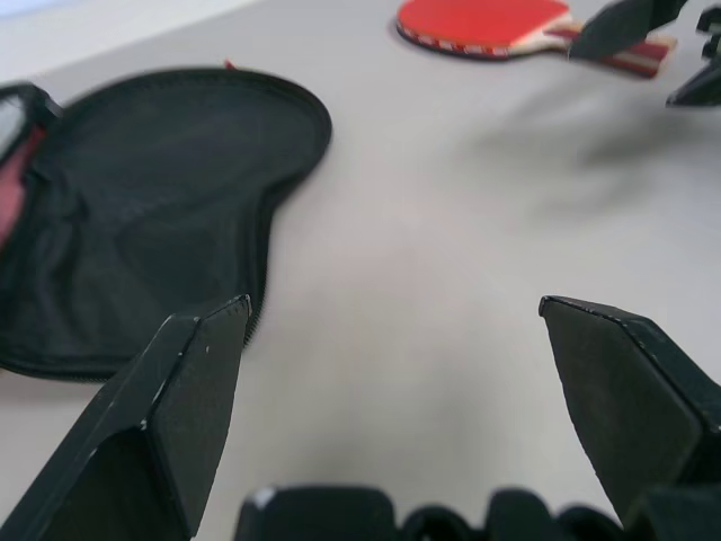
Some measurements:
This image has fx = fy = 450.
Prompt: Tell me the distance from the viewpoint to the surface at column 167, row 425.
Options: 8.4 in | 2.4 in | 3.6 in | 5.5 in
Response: 2.4 in

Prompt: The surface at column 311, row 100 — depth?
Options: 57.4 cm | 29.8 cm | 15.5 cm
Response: 29.8 cm

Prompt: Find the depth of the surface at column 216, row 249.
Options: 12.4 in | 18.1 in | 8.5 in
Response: 8.5 in

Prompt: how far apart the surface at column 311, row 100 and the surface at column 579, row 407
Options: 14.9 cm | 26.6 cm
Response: 26.6 cm

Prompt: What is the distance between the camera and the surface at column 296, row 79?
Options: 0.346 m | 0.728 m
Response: 0.346 m

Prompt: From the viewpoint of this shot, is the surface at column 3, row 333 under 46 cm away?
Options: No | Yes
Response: Yes

